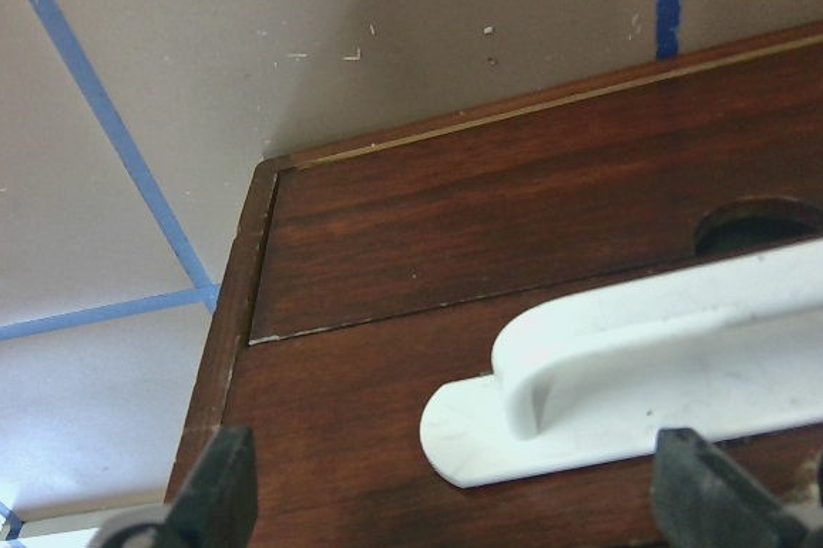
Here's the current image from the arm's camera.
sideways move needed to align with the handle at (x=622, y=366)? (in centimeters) Right by 4.0 cm.
